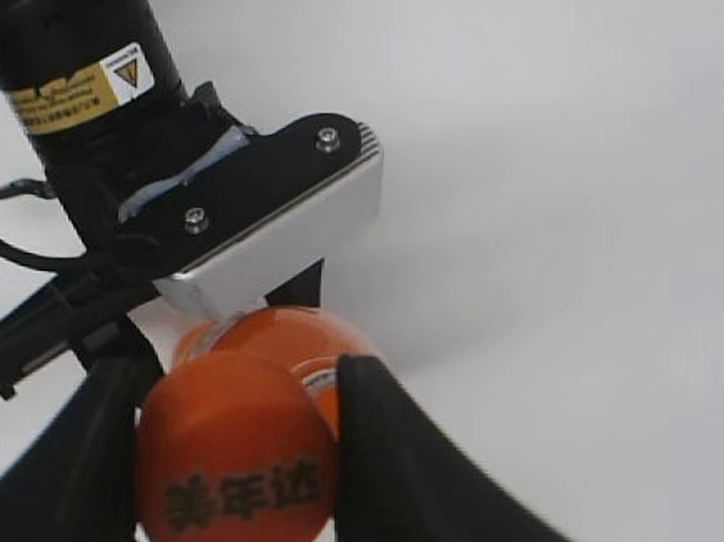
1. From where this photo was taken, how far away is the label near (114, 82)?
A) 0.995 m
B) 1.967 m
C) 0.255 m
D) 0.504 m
C) 0.255 m
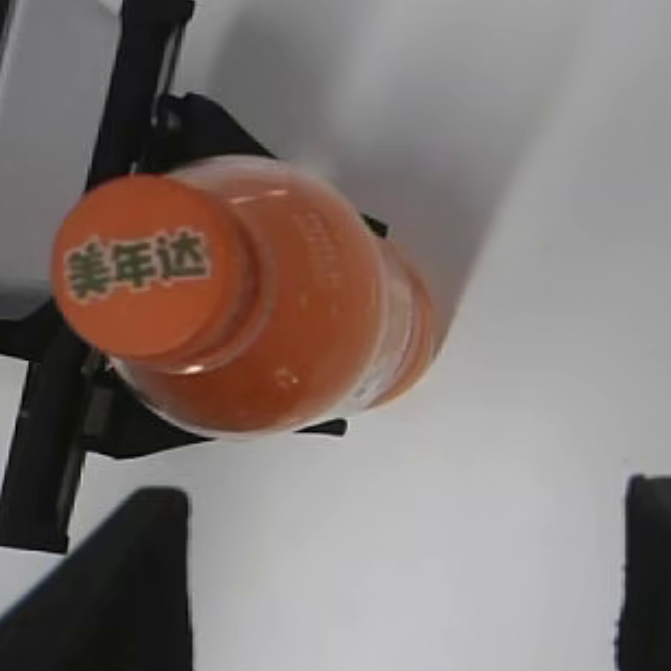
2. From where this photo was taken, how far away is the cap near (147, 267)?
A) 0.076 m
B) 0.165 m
B) 0.165 m
